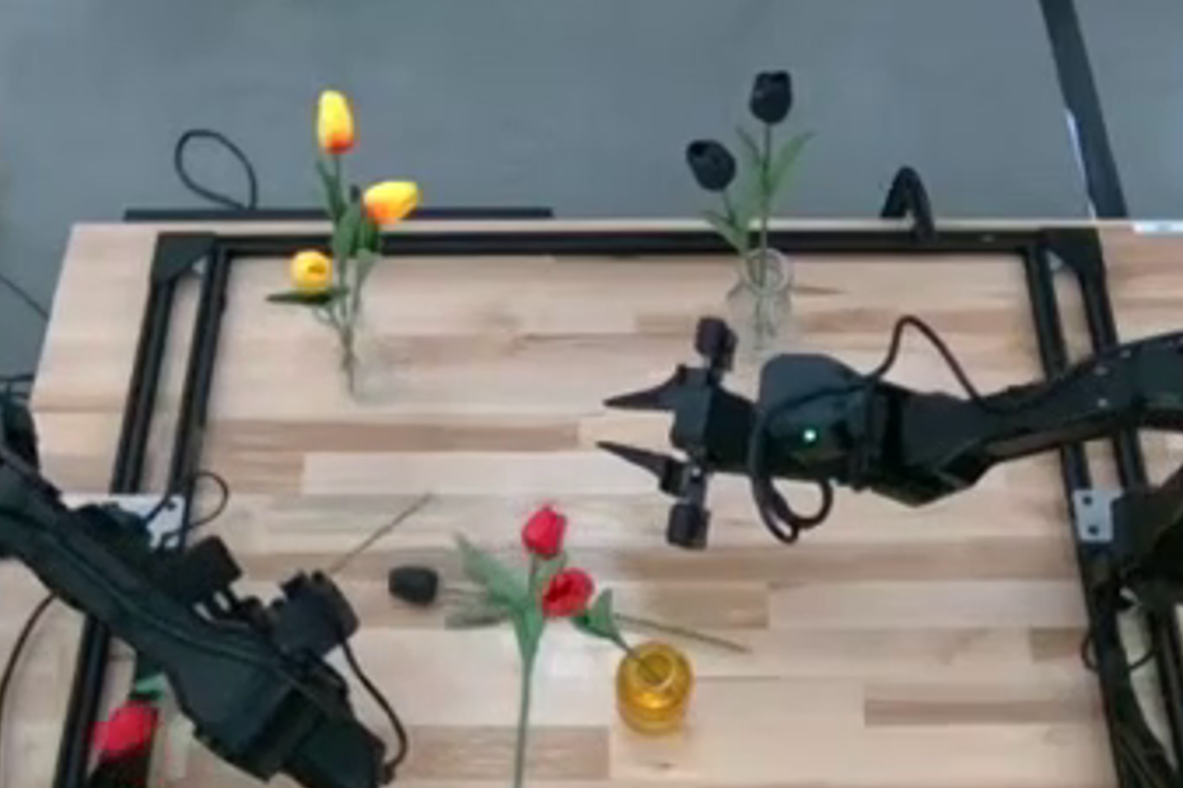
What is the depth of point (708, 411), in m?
0.81
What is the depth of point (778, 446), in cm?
84.5
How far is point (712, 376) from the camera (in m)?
0.90
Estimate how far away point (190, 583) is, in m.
0.82
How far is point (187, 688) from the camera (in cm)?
65.6
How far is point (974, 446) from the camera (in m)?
0.78
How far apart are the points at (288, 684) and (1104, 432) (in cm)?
54.6
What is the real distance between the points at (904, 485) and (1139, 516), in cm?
23.6
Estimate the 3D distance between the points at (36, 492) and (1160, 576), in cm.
82.4
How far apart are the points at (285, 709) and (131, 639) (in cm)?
9.8
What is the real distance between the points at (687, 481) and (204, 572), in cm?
37.2
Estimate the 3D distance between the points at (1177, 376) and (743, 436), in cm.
29.9
